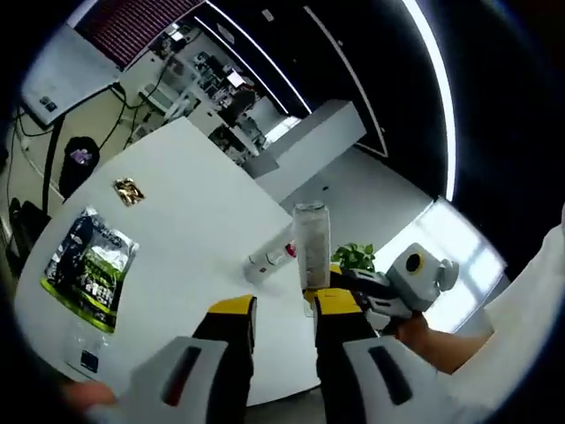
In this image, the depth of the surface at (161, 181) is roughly 39.1 centimeters.
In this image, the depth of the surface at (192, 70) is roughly 113.2 centimeters.
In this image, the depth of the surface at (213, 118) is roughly 197.4 centimeters.
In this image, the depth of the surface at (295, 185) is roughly 329.0 centimeters.
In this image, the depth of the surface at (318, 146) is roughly 297.0 centimeters.
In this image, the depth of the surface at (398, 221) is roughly 254.5 centimeters.
